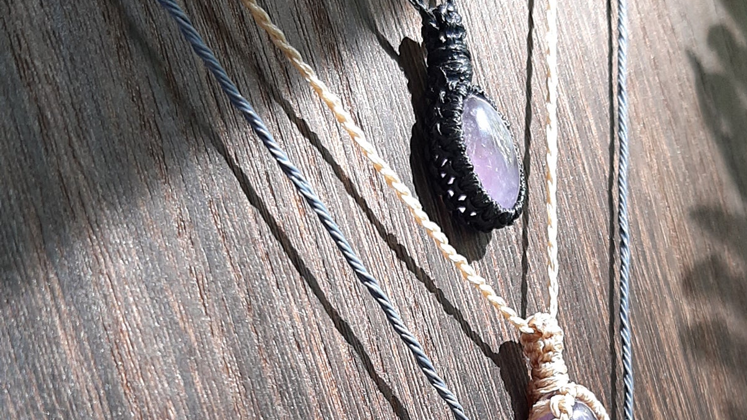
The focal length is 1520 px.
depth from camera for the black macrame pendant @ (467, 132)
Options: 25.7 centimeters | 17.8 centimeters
25.7 centimeters
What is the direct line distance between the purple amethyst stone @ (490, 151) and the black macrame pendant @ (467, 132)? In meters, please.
0.007 meters
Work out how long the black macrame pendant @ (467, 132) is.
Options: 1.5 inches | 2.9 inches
1.5 inches
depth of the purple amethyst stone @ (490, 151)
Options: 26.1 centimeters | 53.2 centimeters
26.1 centimeters
